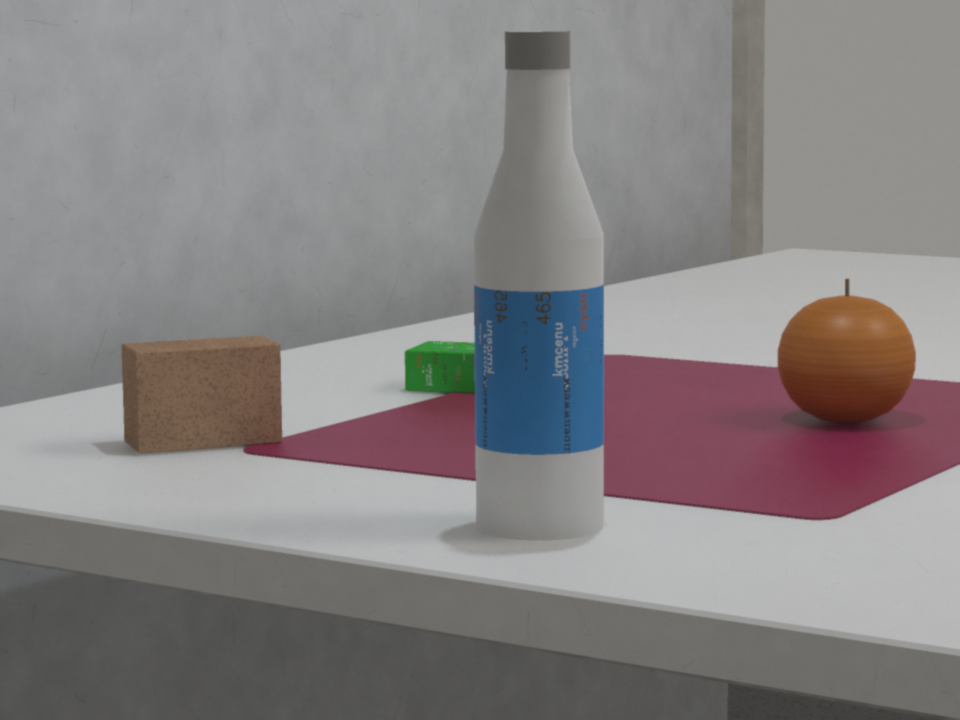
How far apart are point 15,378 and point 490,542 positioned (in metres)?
0.584

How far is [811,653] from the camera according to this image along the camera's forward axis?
96.7cm

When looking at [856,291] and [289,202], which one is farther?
[856,291]

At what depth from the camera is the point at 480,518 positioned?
1.142m

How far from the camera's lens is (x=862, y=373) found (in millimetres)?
1374

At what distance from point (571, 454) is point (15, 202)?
607 mm

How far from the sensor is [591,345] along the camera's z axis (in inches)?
44.16

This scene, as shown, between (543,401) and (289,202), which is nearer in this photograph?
(543,401)

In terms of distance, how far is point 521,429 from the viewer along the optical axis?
1.117 metres

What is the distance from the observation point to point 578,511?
1127mm

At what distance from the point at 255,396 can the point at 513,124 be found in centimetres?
30.5

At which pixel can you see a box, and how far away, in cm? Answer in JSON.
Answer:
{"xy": [201, 393], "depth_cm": 134.3}

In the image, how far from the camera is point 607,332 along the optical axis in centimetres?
180.3

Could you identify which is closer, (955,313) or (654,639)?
(654,639)

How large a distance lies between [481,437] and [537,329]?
0.061 m

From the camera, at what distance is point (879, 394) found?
1382mm

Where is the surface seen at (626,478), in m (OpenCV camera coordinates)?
(0.075, 0.061, 1.258)

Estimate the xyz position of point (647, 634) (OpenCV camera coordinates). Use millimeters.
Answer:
(69, 113, 1009)
